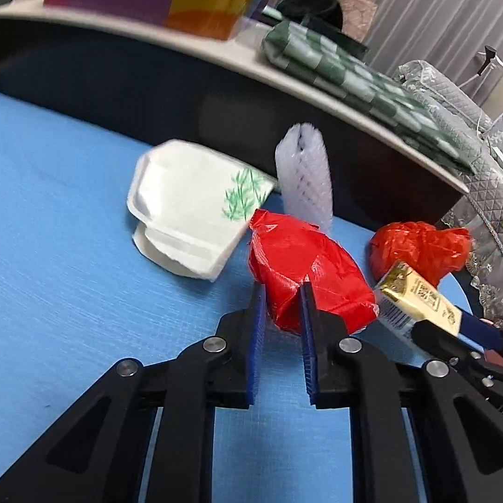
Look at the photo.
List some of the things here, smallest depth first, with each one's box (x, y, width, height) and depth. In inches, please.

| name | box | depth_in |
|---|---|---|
| red plastic bag | [248, 209, 130, 124] | 5.5 |
| red plastic bag | [370, 222, 101, 65] | 8.1 |
| green checkered cloth | [262, 20, 211, 154] | 8.3 |

